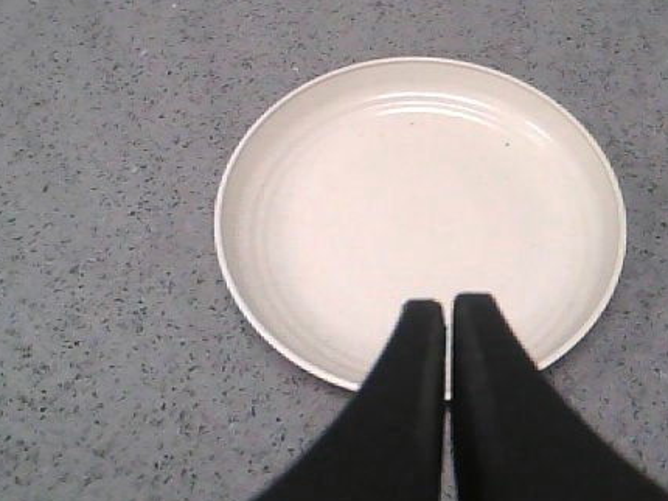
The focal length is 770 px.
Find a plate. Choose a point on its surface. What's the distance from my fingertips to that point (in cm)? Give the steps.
Where the fingertips would meet: pixel (445, 346), depth ≈ 12.0 cm
Plate: pixel (406, 178), depth ≈ 40.3 cm
Ahead = object depth - fingertip depth = 40.3 - 12.0 = 28.3 cm
Right of the fingertips ≈ -2.0 cm
Down from the fingertips ≈ -1.7 cm
Straight-line distance = √(ahead² + right² + down²) = √(28.3² + (-2.0)² + (-1.7)²) = 28.4 cm
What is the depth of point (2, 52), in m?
0.456
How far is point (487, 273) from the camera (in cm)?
37.0
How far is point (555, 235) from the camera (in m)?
0.384
